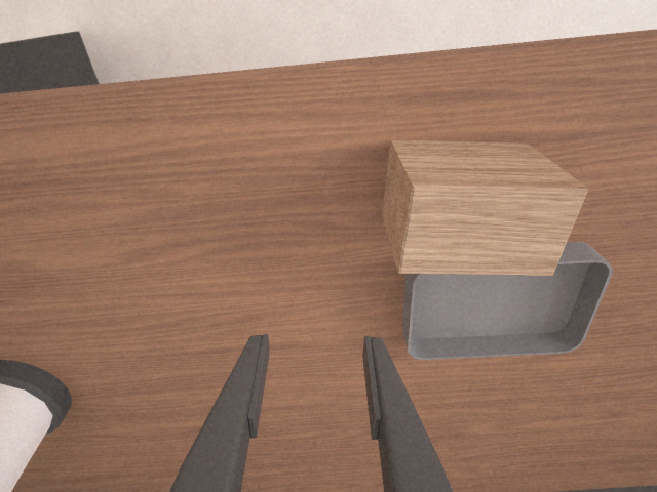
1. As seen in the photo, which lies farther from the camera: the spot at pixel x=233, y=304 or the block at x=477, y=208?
The spot at pixel x=233, y=304.
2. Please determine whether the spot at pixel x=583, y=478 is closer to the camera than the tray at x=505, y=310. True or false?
False.
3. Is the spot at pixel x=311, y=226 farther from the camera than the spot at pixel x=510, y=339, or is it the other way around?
The spot at pixel x=510, y=339.
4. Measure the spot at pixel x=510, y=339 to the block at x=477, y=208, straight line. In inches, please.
7.5 inches.
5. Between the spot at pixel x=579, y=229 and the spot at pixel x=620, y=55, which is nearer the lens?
The spot at pixel x=620, y=55.
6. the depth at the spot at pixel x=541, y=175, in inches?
8.3 inches.
